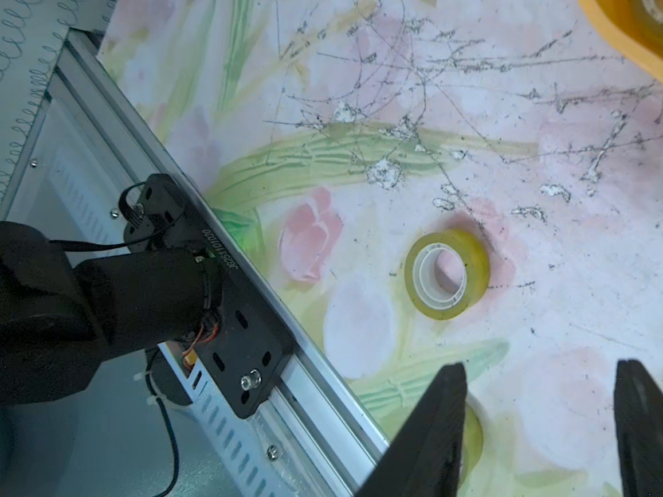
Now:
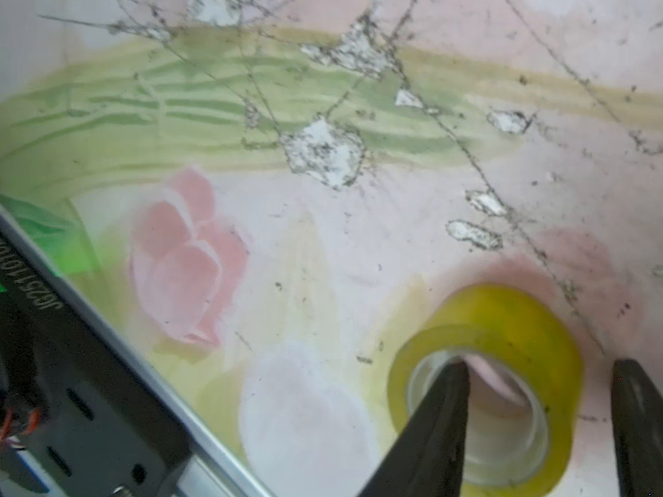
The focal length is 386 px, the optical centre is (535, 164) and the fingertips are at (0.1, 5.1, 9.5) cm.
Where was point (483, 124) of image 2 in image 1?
[448, 156]
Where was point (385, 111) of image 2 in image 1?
[410, 153]
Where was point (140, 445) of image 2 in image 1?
[270, 339]
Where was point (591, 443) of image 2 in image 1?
[491, 300]
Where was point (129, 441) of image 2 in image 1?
[265, 337]
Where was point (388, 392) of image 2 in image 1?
[402, 290]
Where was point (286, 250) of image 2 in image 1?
[361, 222]
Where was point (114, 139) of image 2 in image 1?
[286, 175]
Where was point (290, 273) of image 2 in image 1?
[362, 233]
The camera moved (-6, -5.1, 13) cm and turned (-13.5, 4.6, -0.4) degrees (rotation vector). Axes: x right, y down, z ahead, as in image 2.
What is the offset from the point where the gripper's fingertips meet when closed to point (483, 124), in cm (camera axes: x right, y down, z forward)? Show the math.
Match in image 1: (448, 156)
Lens distortion: small
Corrected for the turn = (448, 156) rotated by (13.5, -4.6, 0.4) degrees = (411, 61)
Shift in x = 411 - 483 = -72 px
Pixels from centre = 411 - 535 = -124 px
Depth = (focal length * move right - pixels from centre * move ahead) / shift = (386 * (-6) - (-124) * 13) / (-72) = (-2316 - (-1612)) / (-72) = -704 / (-72) = 9.8 cm
Right of the camera = (x - centre x) * depth / focal length = (483 - 535) * 9.8 / 386 = -1.3 cm
Down from the camera = (y - centre y) * depth / focal length = (124 - 164) * 9.8 / 386 = -1.0 cm
From the fingertips = (right, down, depth) - fingertips = (-1.3, -1.0, 9.8) - (0.1, 5.1, 9.5) = (-1.4, -6.1, 0.3) cm
Between the fingers? no
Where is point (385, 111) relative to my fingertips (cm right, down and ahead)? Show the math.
Match in image 1: (410, 153)
Lens distortion: small
Corrected for the turn = (410, 153) rotated by (13.5, -4.6, 0.4) degrees = (370, 57)
Shift in y = 57 - 111 = -54 px
Pixels from centre = 57 - 164 = -107 px
Depth = (focal length * move down - pixels from centre * move ahead) / shift = (386 * (-5.1) - (-107) * 13) / (-54) = (-1968.6 - (-1391)) / (-54) = -577.6 / (-54) = 10.7 cm
Right of the camera = (x - centre x) * depth / focal length = (385 - 535) * 10.7 / 386 = -4.2 cm
Down from the camera = (y - centre y) * depth / focal length = (111 - 164) * 10.7 / 386 = -1.5 cm
From the fingertips = (right, down, depth) - fingertips = (-4.2, -1.5, 10.7) - (0.1, 5.1, 9.5) = (-4.3, -6.6, 1.2) cm
Between the fingers? no
